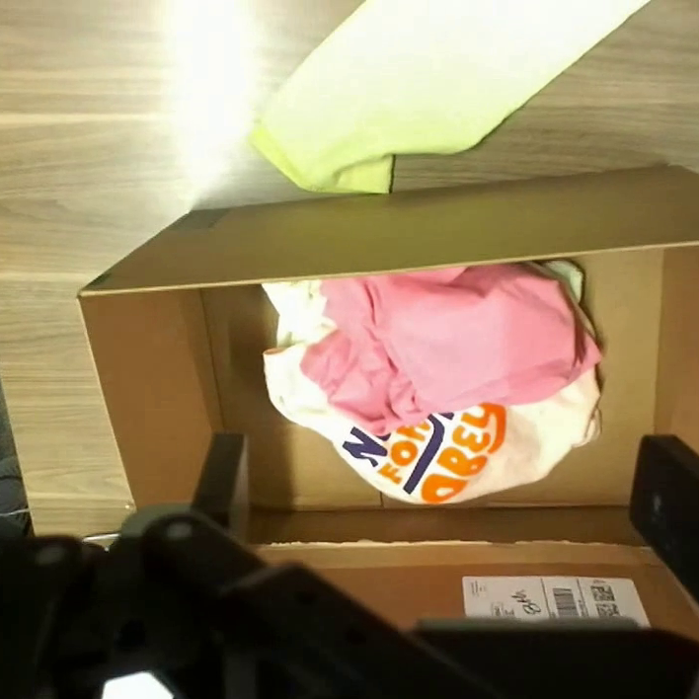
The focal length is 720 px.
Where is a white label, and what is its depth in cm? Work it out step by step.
Position in the image: (524, 598)
Edges: (463, 594), (640, 603)
Size in the image = √((640 − 463)² + (603 − 594)²) = 177 px
Real size ≈ 15.2 cm
Depth = focal length × real size / size in the image = 720 × 15.2 / 177 = 61.8 cm
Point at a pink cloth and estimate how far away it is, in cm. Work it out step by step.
Position in the image: (463, 337)
Edges: (301, 363), (587, 333)
Size in the image = √((587 − 301)² + (363 − 333)²) = 288 px
Real size ≈ 26.6 cm
Depth = focal length × real size / size in the image = 720 × 26.6 / 288 = 66.5 cm
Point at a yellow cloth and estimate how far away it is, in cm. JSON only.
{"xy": [427, 67], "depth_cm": 64.3}
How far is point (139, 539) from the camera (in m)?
0.113
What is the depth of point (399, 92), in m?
0.652
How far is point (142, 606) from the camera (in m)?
0.111
